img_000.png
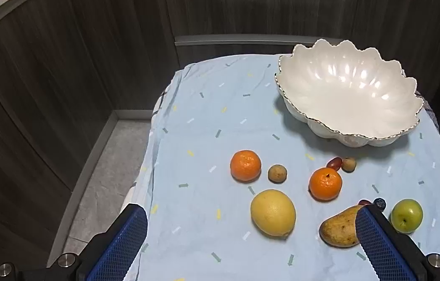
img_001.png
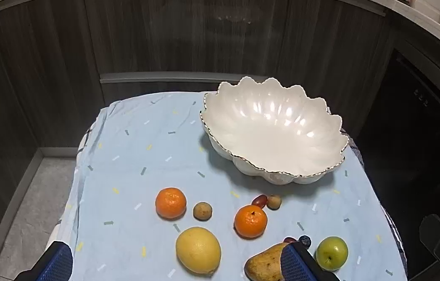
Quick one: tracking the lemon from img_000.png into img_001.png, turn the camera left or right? left
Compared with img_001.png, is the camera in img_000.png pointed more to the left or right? left
